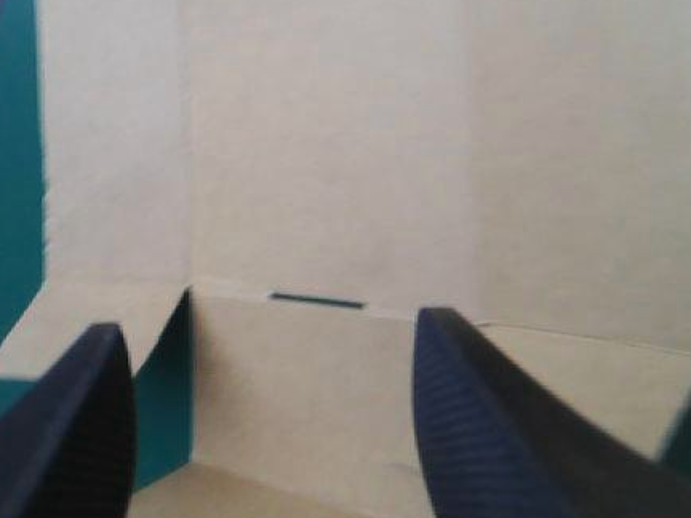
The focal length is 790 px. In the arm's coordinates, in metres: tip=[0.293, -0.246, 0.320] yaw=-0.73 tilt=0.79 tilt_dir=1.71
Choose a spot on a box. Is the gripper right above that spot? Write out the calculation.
Box: pixel (395, 63)
Spot straight below the gripper: (650, 292)
Offset right in the image ≈ -0.102 m
Offset up in the image ≈ 0.110 m
Image right, in the arm's axes = (cos(yaw), sin(yaw)) = (cos(-0.73), sin(-0.73)) = (0.745, -0.667)
Image up, in the arm's axes = (-sin(yaw), cos(yaw)) = (0.667, 0.745)
Move = offset right × image right + offset up × image up = -0.102 × (0.745, -0.667) + 0.110 × (0.667, 0.745) = (-0.003, 0.150) m
Target = tip + move = (0.293, -0.246) + (-0.003, 0.150) = (0.290, -0.096) m
Length of the move = √((-0.003)² + 0.150²) = 0.150 m
Lined up (within 0.02 m)? 0.150 ≥ 0.02, so no
